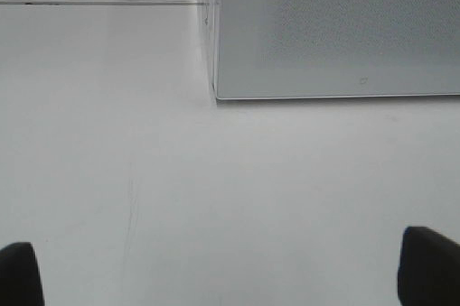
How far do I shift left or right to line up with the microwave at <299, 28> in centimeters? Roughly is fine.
right by 9 centimeters
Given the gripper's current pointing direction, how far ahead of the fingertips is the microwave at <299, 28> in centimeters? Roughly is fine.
39 centimeters
